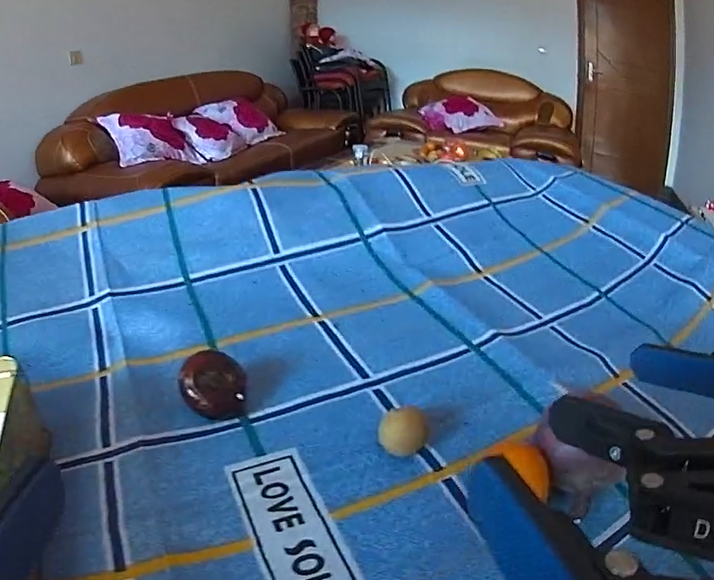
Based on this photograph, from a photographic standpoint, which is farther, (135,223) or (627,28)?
(627,28)

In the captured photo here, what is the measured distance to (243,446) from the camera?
236 millimetres

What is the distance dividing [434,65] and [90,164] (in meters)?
3.00

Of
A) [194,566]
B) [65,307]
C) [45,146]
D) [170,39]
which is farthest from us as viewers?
[170,39]

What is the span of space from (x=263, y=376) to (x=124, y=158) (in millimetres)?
2233

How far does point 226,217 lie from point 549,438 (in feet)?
1.01

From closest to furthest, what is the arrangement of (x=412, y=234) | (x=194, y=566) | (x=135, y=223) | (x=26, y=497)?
(x=26, y=497)
(x=194, y=566)
(x=135, y=223)
(x=412, y=234)

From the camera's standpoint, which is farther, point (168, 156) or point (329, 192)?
point (168, 156)

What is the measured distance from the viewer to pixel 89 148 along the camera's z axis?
213.3cm

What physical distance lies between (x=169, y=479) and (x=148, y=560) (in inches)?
1.87

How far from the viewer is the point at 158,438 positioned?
0.23 metres

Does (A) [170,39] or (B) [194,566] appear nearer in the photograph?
(B) [194,566]

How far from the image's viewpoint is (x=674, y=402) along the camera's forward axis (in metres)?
0.27

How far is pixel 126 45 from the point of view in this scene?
2.58 metres

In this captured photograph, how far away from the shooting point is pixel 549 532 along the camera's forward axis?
0.268 ft

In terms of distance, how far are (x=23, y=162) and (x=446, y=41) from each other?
339.9 cm

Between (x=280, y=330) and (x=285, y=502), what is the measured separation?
14.6 cm

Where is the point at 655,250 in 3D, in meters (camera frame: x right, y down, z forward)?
(0.291, -0.041, 0.407)

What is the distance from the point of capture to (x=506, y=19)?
3.54 metres

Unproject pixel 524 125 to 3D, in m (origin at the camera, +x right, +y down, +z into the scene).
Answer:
(1.282, -1.211, 3.357)

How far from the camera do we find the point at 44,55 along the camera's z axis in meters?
2.08

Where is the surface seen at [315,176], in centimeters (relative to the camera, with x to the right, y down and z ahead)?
(-3.8, -11.2, 47.1)

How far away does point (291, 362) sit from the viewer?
30.3cm
